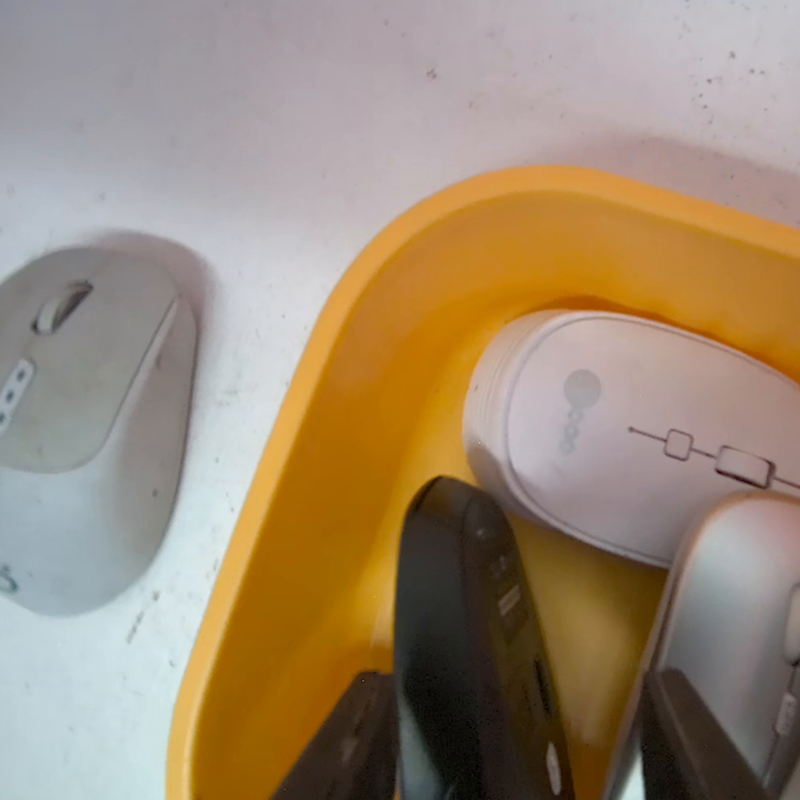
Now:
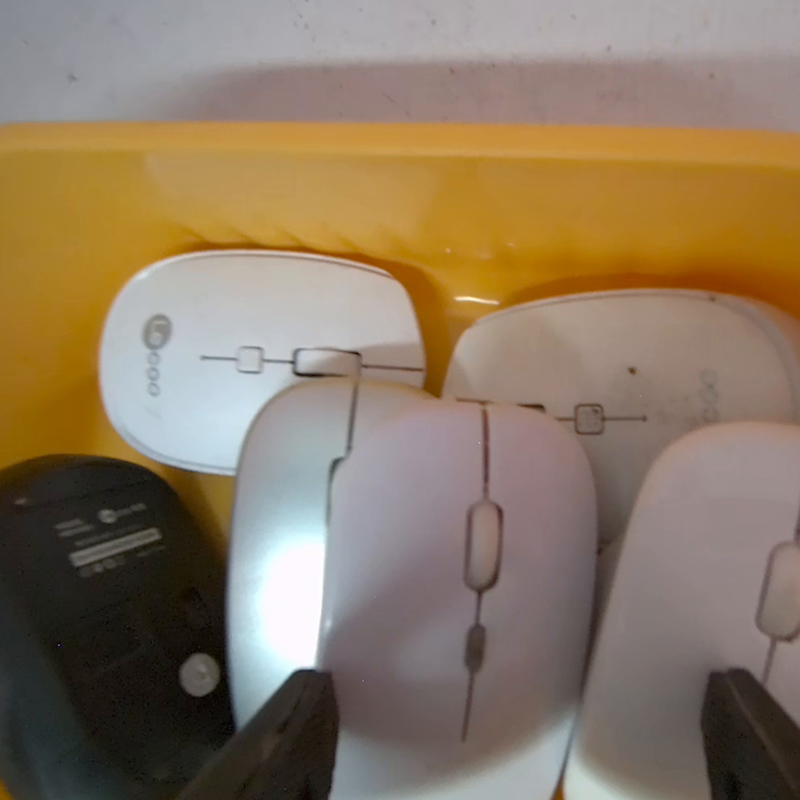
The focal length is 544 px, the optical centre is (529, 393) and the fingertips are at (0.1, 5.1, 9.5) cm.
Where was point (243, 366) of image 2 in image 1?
[671, 450]
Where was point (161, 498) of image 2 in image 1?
[514, 552]
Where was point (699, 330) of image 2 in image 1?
out of view
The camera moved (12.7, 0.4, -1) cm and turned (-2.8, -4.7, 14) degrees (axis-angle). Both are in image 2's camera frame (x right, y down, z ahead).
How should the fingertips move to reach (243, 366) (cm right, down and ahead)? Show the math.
Match in image 1: (671, 450)
Lens distortion: small
Corrected for the turn = (671, 450) rotated by (2.8, 4.7, -14) degrees = (726, 382)
Parallax in x = 726 - 243 = 483 px
Pixels from centre = 726 - 529 = 197 px
Depth = (focal length × move right - pixels from centre × move ahead) / parallax = (544 × 12.7 - 197 × (-1)) / 483 = (6908.8 - (-197)) / 483 = 7105.8 / 483 = 14.7 cm
Right of the camera = (x - centre x) × depth / focal length = (243 - 529) × 14.7 / 544 = -7.7 cm
Down from the camera = (y - centre y) × depth / focal length = (366 - 393) × 14.7 / 544 = -0.7 cm
From the fingertips = (right, down, depth) - fingertips = (-7.7, -0.7, 14.7) - (0.1, 5.1, 9.5) = (-7.8, -5.8, 5.2) cm
Between the fingers? no
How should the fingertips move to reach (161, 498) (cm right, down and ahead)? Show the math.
Match in image 1: (514, 552)
Lens distortion: small
Corrected for the turn = (514, 552) rotated by (2.8, 4.7, -14) degrees = (594, 518)
Parallax in x = 594 - 161 = 433 px
Pixels from centre = 594 - 529 = 65 px
Depth = (focal length × move right - pixels from centre × move ahead) / parallax = (544 × 12.7 - 65 × (-1)) / 433 = (6908.8 - (-65)) / 433 = 6973.8 / 433 = 16.1 cm
Right of the camera ≈ -10.9 cm
Down from the camera ≈ 2.9 cm
From the fingertips = (right, down, depth) - fingertips = (-10.9, 2.9, 16.1) - (0.1, 5.1, 9.5) = (-11.0, -2.2, 6.6) cm
Between the fingers? no
